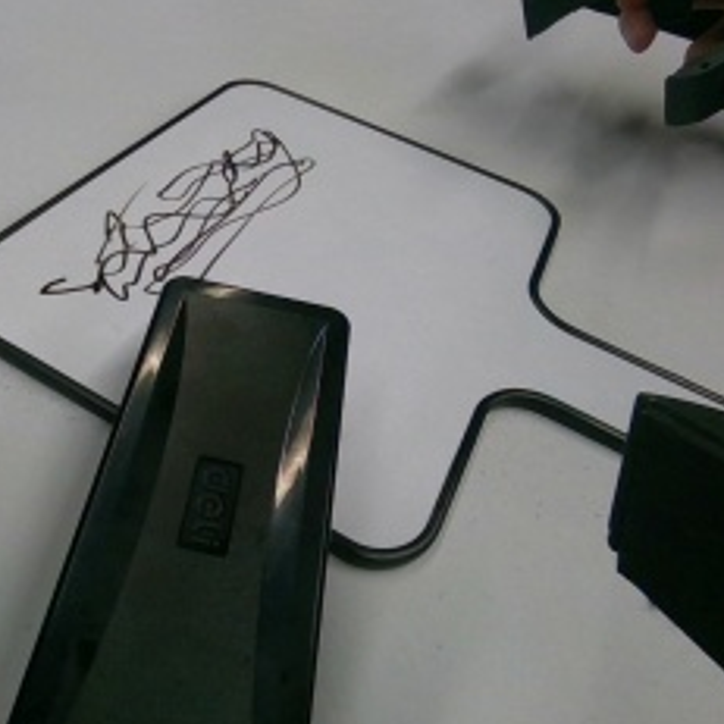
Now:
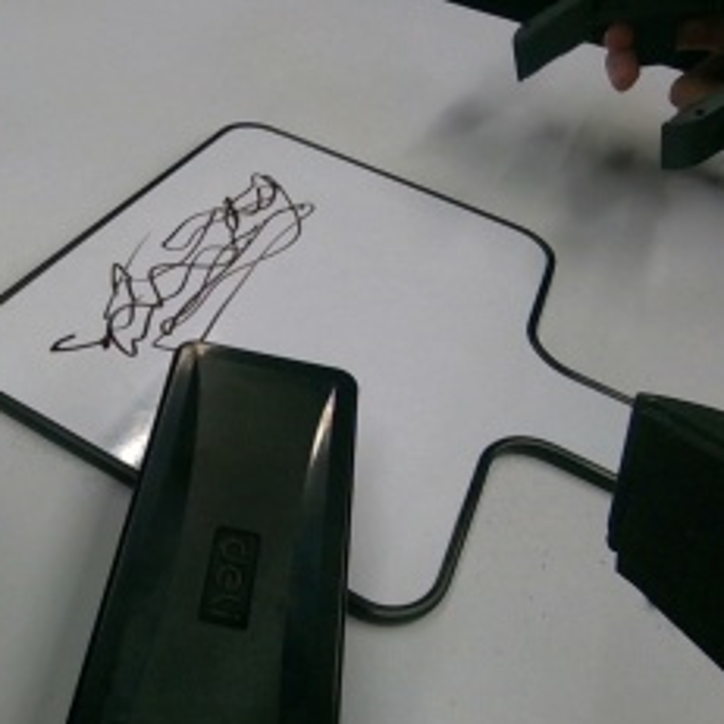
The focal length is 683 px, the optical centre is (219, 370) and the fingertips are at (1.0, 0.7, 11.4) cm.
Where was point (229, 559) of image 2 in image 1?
[210, 487]
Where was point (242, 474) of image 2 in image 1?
[227, 407]
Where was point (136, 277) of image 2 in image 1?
[130, 224]
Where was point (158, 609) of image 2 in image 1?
[135, 533]
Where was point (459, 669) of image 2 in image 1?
[446, 613]
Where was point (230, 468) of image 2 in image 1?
[214, 401]
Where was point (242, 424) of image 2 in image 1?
[229, 359]
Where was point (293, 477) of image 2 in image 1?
[278, 411]
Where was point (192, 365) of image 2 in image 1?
[181, 303]
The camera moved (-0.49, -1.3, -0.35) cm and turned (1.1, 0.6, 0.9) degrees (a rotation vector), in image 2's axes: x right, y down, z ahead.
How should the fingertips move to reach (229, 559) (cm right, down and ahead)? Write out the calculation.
Match in image 1: (210, 487)
Lens distortion: small
With the camera's turn undone = (210, 487) rotated by (-1.1, -0.6, -0.9) degrees = (205, 501)
Parallax in y = 501 - 559 = -58 px
Pixels from centre = 501 - 370 = 131 px
Depth = (focal length × move down - pixels from centre × move ahead) / parallax = (683 × (-1.3) - 131 × (-0.35)) / (-58) = (-887.9 - (-45.85)) / (-58) = -842.05 / (-58) = 14.5 cm
Right of the camera = (x - centre x) × depth / focal length = (229 - 219) × 14.5 / 683 = 0.2 cm
Down from the camera = (y - centre y) × depth / focal length = (559 - 370) × 14.5 / 683 = 4.0 cm
From the fingertips = (right, down, depth) - fingertips = (0.2, 4.0, 14.5) - (1.0, 0.7, 11.4) = (-0.8, 3.3, 3.1) cm
Would closing now pinch that exact spot? no
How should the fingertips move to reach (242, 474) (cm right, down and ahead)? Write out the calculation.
Match in image 1: (227, 407)
Lens distortion: small
With the camera's turn undone = (227, 407) rotated by (-1.1, -0.6, -0.9) degrees = (221, 420)
Parallax in y = 420 - 474 = -54 px
Pixels from centre = 420 - 370 = 50 px
Depth = (focal length × move down - pixels from centre × move ahead) / parallax = (683 × (-1.3) - 50 × (-0.35)) / (-54) = (-887.9 - (-17.5)) / (-54) = -870.4 / (-54) = 16.1 cm
Right of the camera = (x - centre x) × depth / focal length = (242 - 219) × 16.1 / 683 = 0.5 cm
Down from the camera = (y - centre y) × depth / focal length = (474 - 370) × 16.1 / 683 = 2.5 cm
From the fingertips = (right, down, depth) - fingertips = (0.5, 2.5, 16.1) - (1.0, 0.7, 11.4) = (-0.5, 1.8, 4.7) cm
Would closing now pinch that exact spot? no
